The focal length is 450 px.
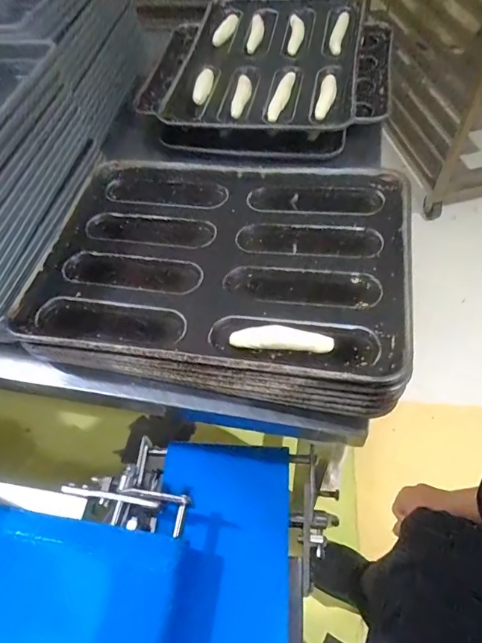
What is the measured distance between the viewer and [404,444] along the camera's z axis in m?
1.523

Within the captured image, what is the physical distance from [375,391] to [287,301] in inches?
6.57

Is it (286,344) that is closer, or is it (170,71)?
(286,344)

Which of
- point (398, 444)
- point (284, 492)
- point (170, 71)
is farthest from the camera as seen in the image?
point (398, 444)

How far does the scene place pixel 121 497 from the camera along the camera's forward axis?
25.82 inches

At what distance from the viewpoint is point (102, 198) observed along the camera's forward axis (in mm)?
765

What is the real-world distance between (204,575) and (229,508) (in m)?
0.097

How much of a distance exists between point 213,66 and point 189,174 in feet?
1.666

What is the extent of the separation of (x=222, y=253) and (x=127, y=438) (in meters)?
1.071

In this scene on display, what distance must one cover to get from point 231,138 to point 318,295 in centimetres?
49.4

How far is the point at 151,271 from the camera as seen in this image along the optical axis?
67.9cm

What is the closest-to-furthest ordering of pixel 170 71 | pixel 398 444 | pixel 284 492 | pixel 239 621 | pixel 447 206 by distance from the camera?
pixel 239 621 → pixel 284 492 → pixel 170 71 → pixel 398 444 → pixel 447 206

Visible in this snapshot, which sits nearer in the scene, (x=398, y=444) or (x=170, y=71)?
(x=170, y=71)

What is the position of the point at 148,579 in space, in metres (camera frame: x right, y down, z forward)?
(-0.125, 0.349, 0.606)

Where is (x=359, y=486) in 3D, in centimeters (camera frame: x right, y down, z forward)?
(39.9, 55.7, 151.3)

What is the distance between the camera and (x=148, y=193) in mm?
791

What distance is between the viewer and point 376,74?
44.05 inches

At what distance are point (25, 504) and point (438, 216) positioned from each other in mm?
2091

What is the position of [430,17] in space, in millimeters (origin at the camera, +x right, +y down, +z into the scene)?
(973, -1558, 2298)

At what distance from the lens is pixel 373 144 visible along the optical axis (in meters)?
1.049

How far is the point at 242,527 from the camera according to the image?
0.682 m

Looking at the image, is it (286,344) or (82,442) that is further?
(82,442)

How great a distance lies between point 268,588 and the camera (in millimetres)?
650
